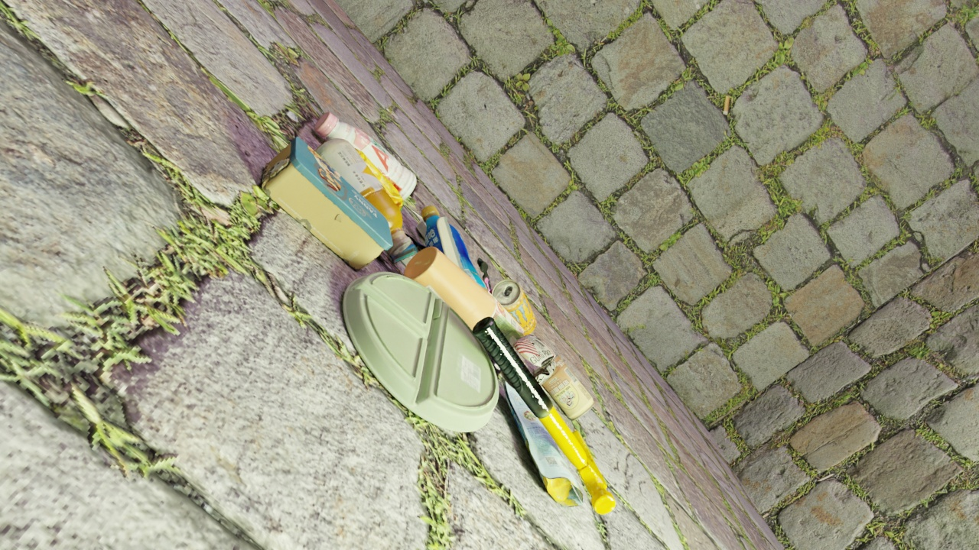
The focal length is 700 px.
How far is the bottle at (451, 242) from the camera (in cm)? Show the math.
Edge pixels: (421, 214), (488, 289)
True size ≈ 17.3 cm
Size in the image = √((488 − 421)² + (289 − 214)²) = 101 px
Distance = focal length × true size ÷ size in the image = 700 × 17.3 ÷ 101 = 119.9 cm
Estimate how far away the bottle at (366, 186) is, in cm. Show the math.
Edge pixels: (334, 138), (415, 253)
True size ≈ 20.4 cm
Size in the image = √((415 − 334)² + (253 − 138)²) = 141 px
Distance = focal length × true size ÷ size in the image = 700 × 20.4 ÷ 141 = 101.3 cm
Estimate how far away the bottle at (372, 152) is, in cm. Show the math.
Edge pixels: (320, 117), (414, 189)
True size ≈ 20.6 cm
Size in the image = √((414 − 320)² + (189 − 117)²) = 118 px
Distance = focal length × true size ÷ size in the image = 700 × 20.6 ÷ 118 = 122.2 cm
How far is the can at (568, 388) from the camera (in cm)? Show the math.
Edge pixels: (547, 359), (588, 410)
True size ≈ 12.0 cm
Size in the image = √((588 − 547)² + (410 − 359)²) = 65 px
Distance = focal length × true size ÷ size in the image = 700 × 12.0 ÷ 65 = 129.2 cm
